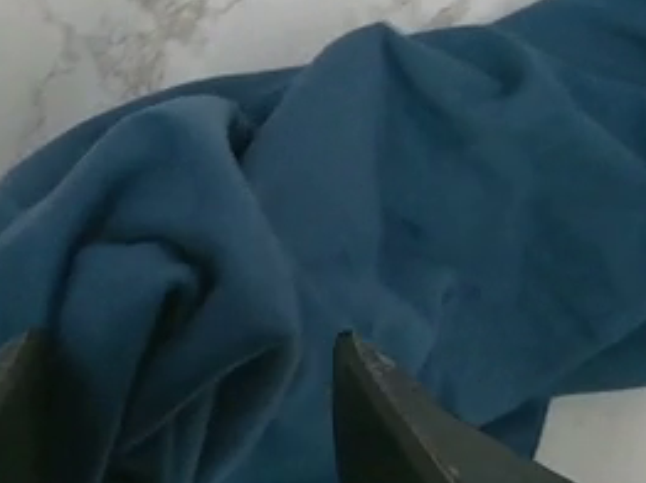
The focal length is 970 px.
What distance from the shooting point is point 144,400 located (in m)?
0.162

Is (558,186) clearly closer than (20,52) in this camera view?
Yes

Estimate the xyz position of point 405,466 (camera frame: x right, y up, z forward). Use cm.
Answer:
(0.8, -2.3, 9.9)

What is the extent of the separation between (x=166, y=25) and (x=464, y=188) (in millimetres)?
125

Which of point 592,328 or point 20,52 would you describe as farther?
point 20,52

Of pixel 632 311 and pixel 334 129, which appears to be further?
pixel 632 311

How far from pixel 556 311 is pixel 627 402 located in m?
0.060

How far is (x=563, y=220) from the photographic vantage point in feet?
1.006

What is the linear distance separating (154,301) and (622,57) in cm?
24.7

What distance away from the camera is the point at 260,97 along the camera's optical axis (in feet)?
0.947

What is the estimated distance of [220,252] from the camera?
0.167 metres

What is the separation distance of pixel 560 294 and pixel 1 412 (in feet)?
0.735

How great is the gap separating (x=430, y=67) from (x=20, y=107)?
14.5 centimetres

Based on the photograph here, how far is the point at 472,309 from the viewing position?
11.94 inches

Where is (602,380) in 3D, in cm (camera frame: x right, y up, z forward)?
(9.0, -4.5, 32.9)

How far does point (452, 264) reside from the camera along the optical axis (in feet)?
0.998

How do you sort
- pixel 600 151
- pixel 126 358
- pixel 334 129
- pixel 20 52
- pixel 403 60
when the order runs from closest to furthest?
pixel 126 358, pixel 334 129, pixel 403 60, pixel 600 151, pixel 20 52

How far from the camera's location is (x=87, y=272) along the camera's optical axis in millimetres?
165

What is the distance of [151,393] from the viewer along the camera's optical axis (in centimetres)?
16.2

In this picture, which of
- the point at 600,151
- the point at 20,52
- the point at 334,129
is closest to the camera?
the point at 334,129

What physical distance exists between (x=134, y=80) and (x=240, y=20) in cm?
4.5

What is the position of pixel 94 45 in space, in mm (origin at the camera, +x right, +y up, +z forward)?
(-83, 71, 341)

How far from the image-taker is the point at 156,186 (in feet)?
0.571
